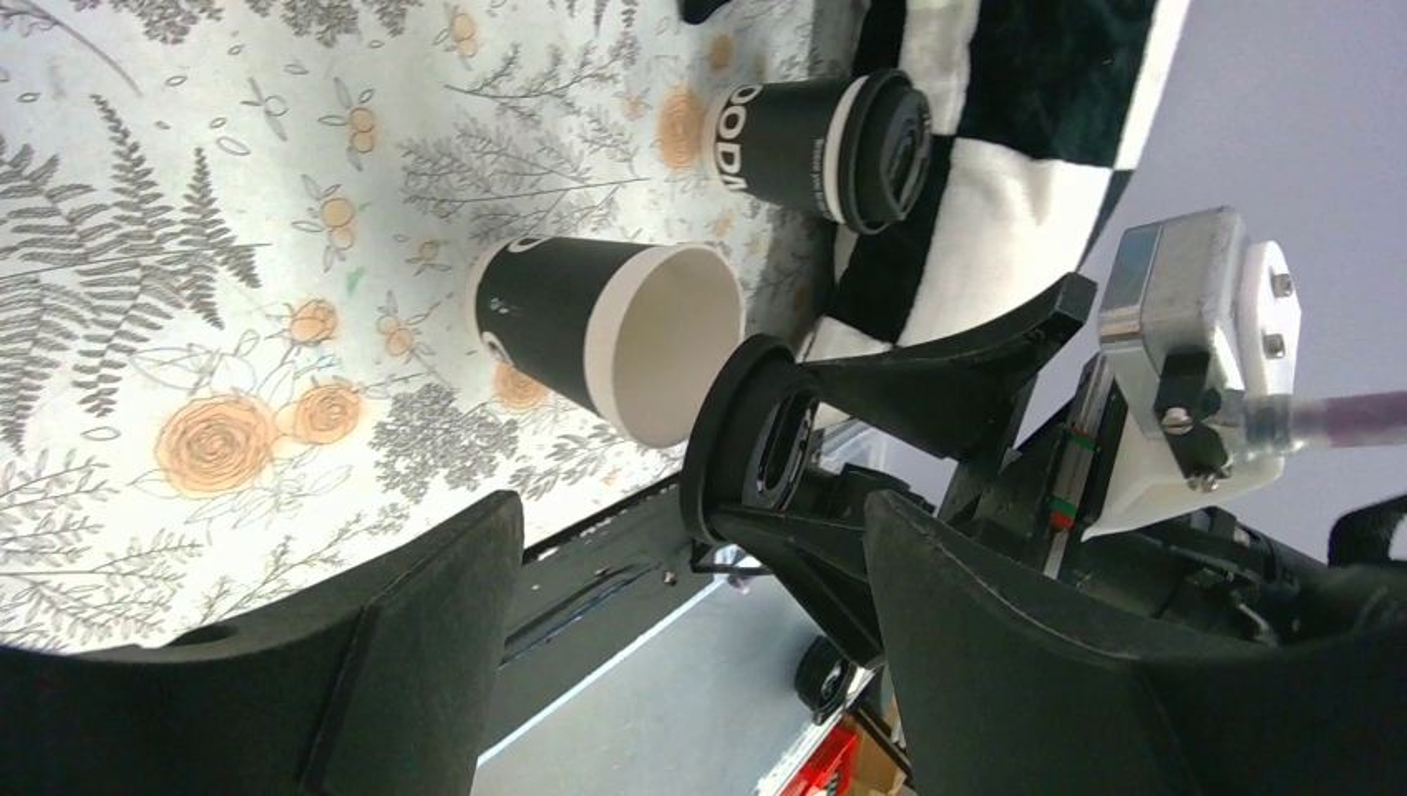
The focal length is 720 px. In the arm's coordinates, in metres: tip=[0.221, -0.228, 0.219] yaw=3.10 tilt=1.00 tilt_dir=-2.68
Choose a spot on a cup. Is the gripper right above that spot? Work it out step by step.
Cup: pixel (613, 315)
Where the gripper would land: (240, 307)
Offset right in the picture ≈ 0.085 m
Offset up in the picture ≈ -0.004 m
Picture right, in the arm's axes = (cos(yaw), sin(yaw)) = (cos(3.10), sin(3.10)) = (-0.999, 0.042)
Picture up, in the arm's axes = (-sin(yaw), cos(yaw)) = (-0.042, -0.999)
Move = offset right × picture right + offset up × picture up = 0.085 × (-0.999, 0.042) + (-0.004) × (-0.042, -0.999) = (-0.085, 0.008) m
Goal = tip + move = (0.221, -0.228) + (-0.085, 0.008) = (0.136, -0.220) m
Distance to move = √((-0.085)² + 0.008²) = 0.085 m
Lined up (within 0.02 m)? 0.085 ≥ 0.02, so no
